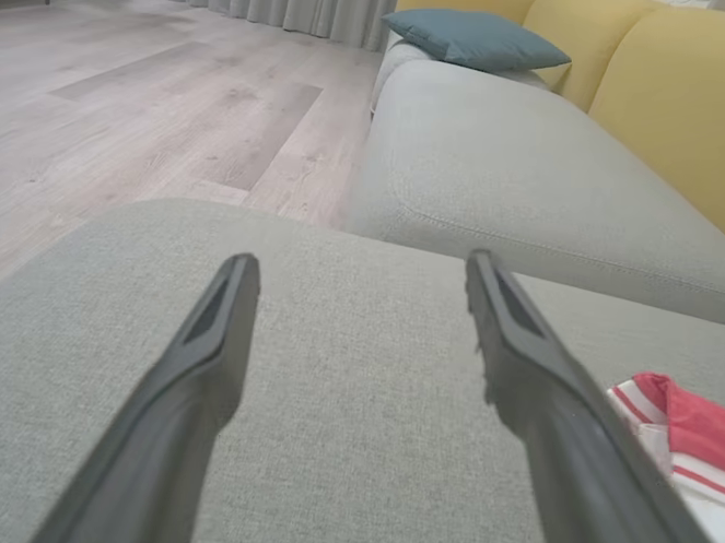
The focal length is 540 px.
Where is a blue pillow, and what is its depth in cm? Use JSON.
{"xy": [472, 38], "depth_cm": 166.2}
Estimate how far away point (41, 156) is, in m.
1.24
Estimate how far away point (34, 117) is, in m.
1.43
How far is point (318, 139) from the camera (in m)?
1.80
